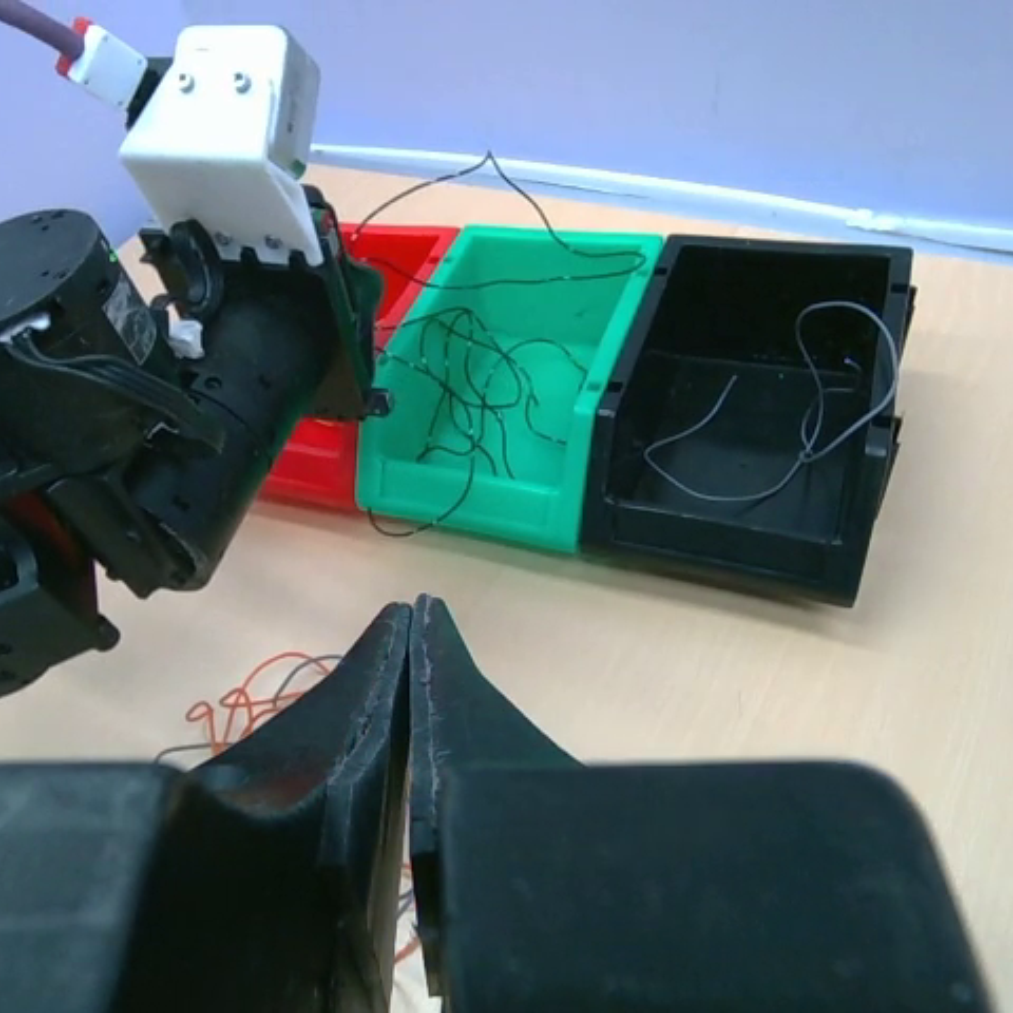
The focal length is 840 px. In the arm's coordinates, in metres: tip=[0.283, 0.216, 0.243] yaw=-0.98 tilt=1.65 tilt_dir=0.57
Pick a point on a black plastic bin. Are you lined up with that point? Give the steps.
Black plastic bin: at (722, 304)
Where the gripper would land, going straight down: (566, 974)
Error right in the picture ≈ 0.127 m
Error up in the picture ≈ 0.306 m
Picture right, in the arm's axes = (cos(yaw), sin(yaw)) = (cos(-0.98), sin(-0.98)) = (0.557, -0.830)
Picture up, in the arm's axes = (-sin(yaw), cos(yaw)) = (0.830, 0.557)
Move = error right · picture right + error up · picture up = 0.127 · (0.557, -0.830) + 0.306 · (0.830, 0.557) = (0.325, 0.065) m
Goal = tip + move = (0.283, 0.216) + (0.325, 0.065) = (0.608, 0.281) m
Distance to move = √(0.325² + 0.065²) = 0.331 m
Lined up (within 0.02 m)? 0.331 ≥ 0.02, so no
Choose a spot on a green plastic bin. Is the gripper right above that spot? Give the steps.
Green plastic bin: at (562, 321)
Where the gripper would land, going straight down: (566, 974)
Error right in the picture ≈ 0.041 m
Error up in the picture ≈ 0.346 m
Picture right, in the arm's axes = (cos(yaw), sin(yaw)) = (cos(-0.98), sin(-0.98)) = (0.557, -0.830)
Picture up, in the arm's axes = (-sin(yaw), cos(yaw)) = (0.830, 0.557)
Move = error right · picture right + error up · picture up = 0.041 · (0.557, -0.830) + 0.346 · (0.830, 0.557) = (0.310, 0.159) m
Goal = tip + move = (0.283, 0.216) + (0.310, 0.159) = (0.593, 0.375) m
Distance to move = √(0.310² + 0.159²) = 0.348 m
Lined up (within 0.02 m)? 0.348 ≥ 0.02, so no
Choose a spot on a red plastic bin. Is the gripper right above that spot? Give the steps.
Red plastic bin: at (319, 459)
Where the gripper would land, going straight down: (566, 974)
Error right in the picture ≈ -0.097 m
Error up in the picture ≈ 0.240 m
Picture right, in the arm's axes = (cos(yaw), sin(yaw)) = (cos(-0.98), sin(-0.98)) = (0.557, -0.830)
Picture up, in the arm's axes = (-sin(yaw), cos(yaw)) = (0.830, 0.557)
Move = error right · picture right + error up · picture up = -0.097 · (0.557, -0.830) + 0.240 · (0.830, 0.557) = (0.145, 0.214) m
Goal = tip + move = (0.283, 0.216) + (0.145, 0.214) = (0.428, 0.430) m
Distance to move = √(0.145² + 0.214²) = 0.258 m
Lined up (within 0.02 m)? 0.258 ≥ 0.02, so no
